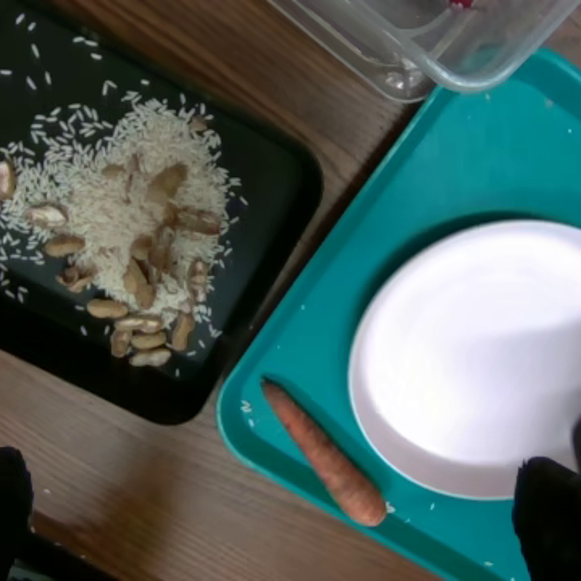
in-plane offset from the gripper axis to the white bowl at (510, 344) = right by 15 centimeters / down by 10 centimeters
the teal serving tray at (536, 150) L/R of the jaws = right
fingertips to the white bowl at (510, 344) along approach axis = 21 centimeters
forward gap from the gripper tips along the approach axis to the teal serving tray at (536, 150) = 23 centimeters
